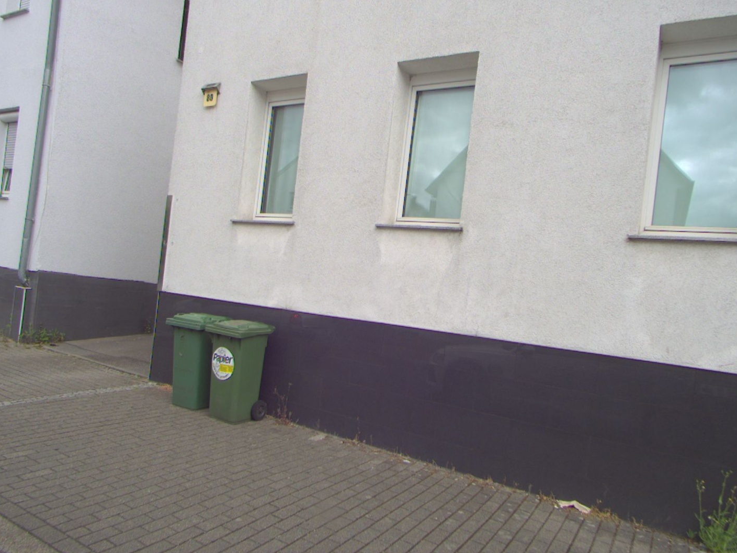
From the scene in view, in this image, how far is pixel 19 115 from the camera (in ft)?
27.5

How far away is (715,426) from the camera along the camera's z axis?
337 cm

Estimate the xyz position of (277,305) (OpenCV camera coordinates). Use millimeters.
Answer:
(-938, 287, 5308)

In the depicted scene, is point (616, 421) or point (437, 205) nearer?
point (616, 421)

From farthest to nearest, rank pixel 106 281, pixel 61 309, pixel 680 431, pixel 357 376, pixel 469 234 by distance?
1. pixel 106 281
2. pixel 61 309
3. pixel 357 376
4. pixel 469 234
5. pixel 680 431

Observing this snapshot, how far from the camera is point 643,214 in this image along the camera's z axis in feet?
12.5

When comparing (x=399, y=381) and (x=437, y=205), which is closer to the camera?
(x=399, y=381)

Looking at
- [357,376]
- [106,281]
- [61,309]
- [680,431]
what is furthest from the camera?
[106,281]

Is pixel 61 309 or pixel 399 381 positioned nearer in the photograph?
pixel 399 381

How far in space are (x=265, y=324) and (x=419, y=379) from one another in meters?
1.79

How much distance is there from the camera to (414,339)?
14.8ft

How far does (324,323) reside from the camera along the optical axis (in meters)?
5.01

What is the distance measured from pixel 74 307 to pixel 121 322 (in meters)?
0.88

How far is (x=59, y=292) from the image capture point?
8.04 metres

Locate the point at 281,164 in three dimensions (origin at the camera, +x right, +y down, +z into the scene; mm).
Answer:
(-968, -1197, 5805)

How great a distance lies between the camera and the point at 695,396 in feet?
11.3

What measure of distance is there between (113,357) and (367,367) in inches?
184

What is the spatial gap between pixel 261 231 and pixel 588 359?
135 inches

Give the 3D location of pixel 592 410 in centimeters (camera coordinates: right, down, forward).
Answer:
(164, 95, 373)

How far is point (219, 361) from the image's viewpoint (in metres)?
4.88

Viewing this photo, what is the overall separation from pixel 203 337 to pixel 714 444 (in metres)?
4.31

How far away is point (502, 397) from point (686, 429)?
4.11 ft

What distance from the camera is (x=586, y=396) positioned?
3.75 m
